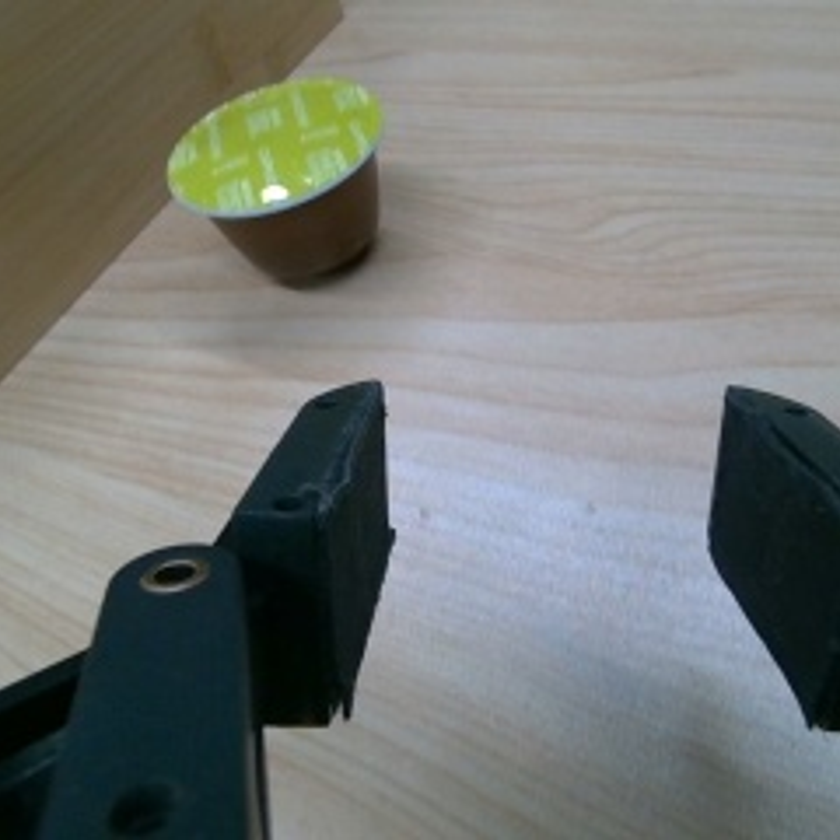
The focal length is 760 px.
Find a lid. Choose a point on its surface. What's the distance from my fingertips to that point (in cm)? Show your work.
Where the fingertips would meet: at (548, 463), depth: about 11.2 cm
Lid: at (281, 145), depth: about 17.6 cm
Ahead = object depth - fingertip depth = 17.6 - 11.2 = 6.4 cm
Right of the fingertips: about -5.7 cm
Down from the fingertips: about -7.0 cm
Distance = sqrt(ahead^2 + right^2 + down^2) = sqrt(6.4^2 + (-5.7)^2 + (-7.0)^2) = 11.1 cm
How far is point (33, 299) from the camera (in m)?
0.203
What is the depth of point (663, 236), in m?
0.190
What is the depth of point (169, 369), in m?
0.191
